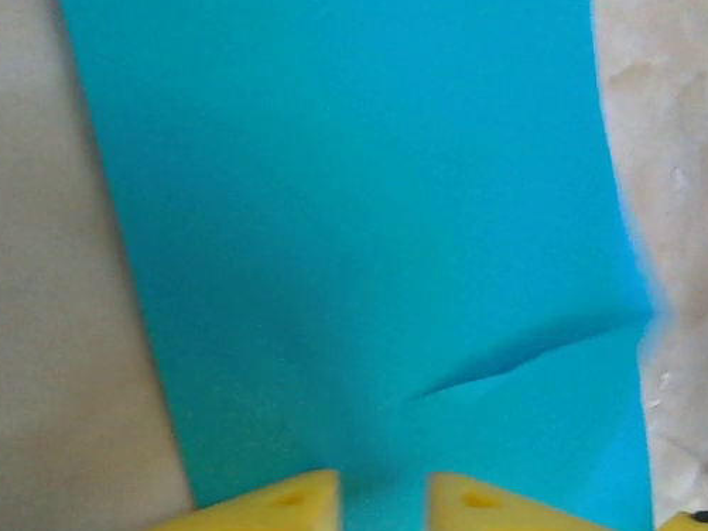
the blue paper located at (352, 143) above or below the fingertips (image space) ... Above.
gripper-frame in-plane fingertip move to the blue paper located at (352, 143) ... Left 0.4 centimetres, up 5.6 centimetres.
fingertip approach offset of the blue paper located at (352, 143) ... 1.5 centimetres.
